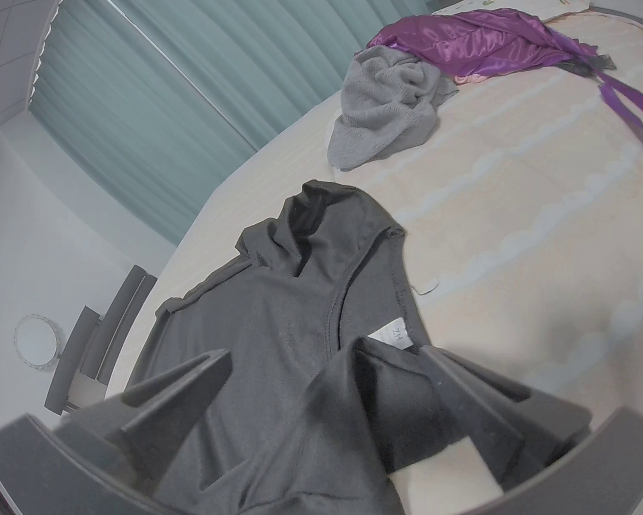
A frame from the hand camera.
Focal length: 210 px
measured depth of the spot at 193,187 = 67.2 in.
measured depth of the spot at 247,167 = 39.4 in.
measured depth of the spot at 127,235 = 70.4 in.
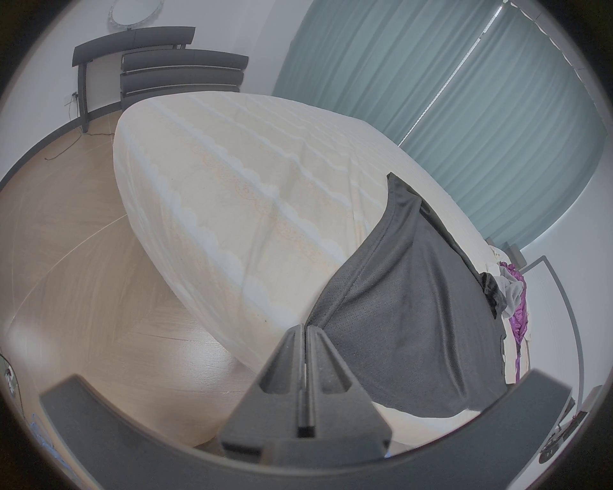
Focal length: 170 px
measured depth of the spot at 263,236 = 5.2 in.
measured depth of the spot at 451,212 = 23.3 in.
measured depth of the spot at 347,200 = 8.2 in.
